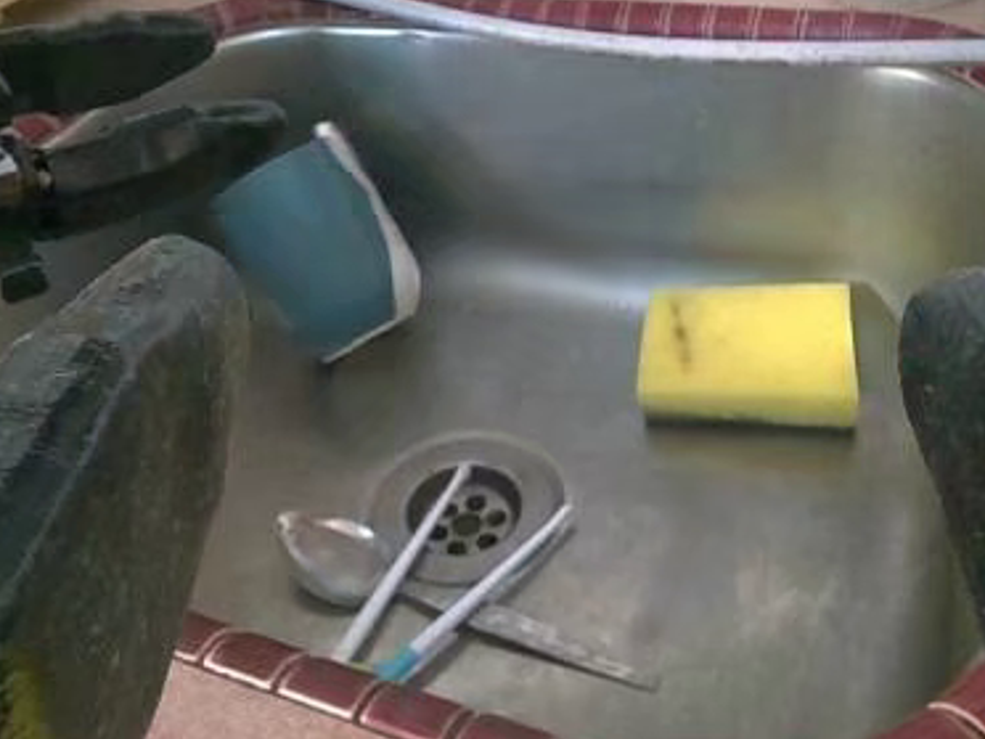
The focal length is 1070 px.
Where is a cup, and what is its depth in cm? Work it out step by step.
Position in the image: (319, 242)
Edge pixels: (262, 294), (385, 206)
Size in pixels = √((385 - 262)² + (294 - 206)²) = 151 px
Physical size ≈ 6.9 cm
Depth = focal length · physical size / size in pixels = 1070 · 6.9 / 151 = 48.9 cm
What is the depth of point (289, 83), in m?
0.55
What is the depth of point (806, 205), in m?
0.48
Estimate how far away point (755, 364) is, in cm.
47.4
